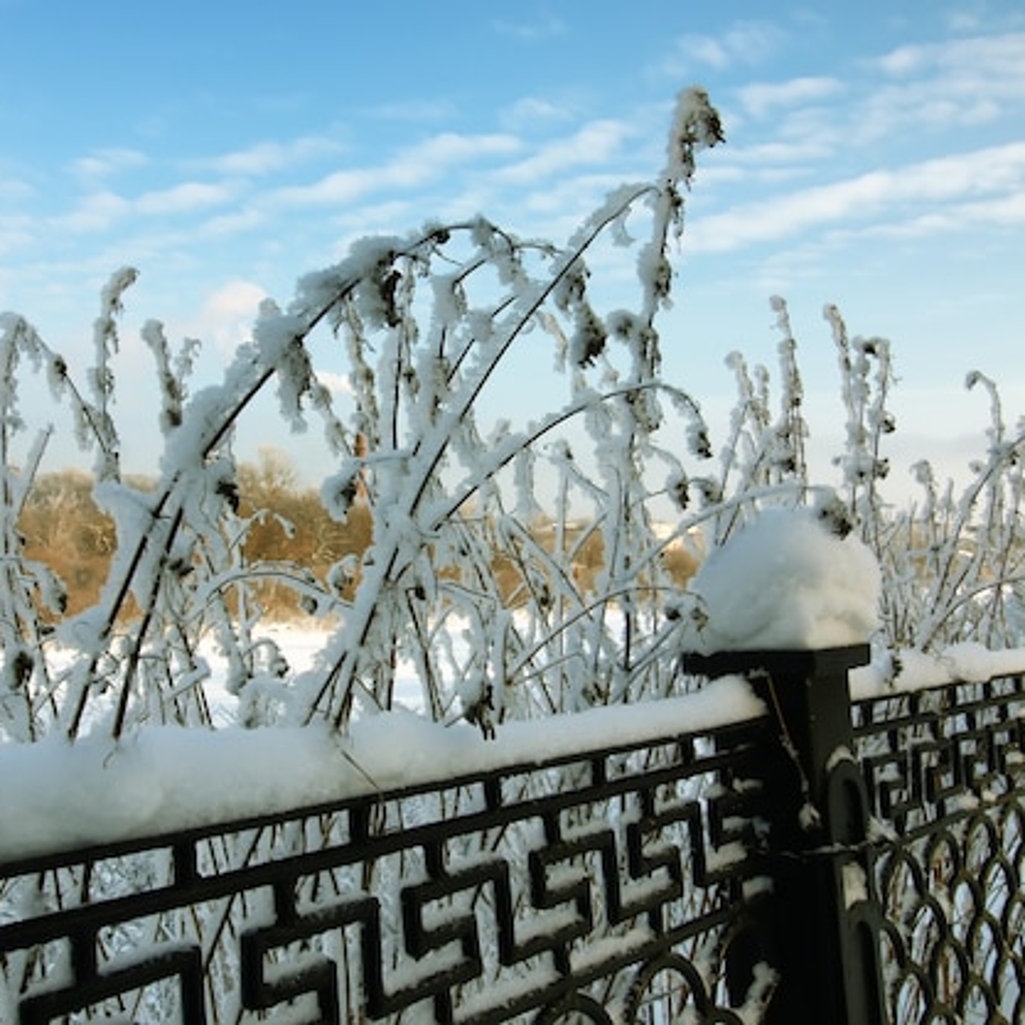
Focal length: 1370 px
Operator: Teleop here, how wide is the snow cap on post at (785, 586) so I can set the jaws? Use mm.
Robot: 251 mm
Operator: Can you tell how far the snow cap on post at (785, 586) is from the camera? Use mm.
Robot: 1719 mm
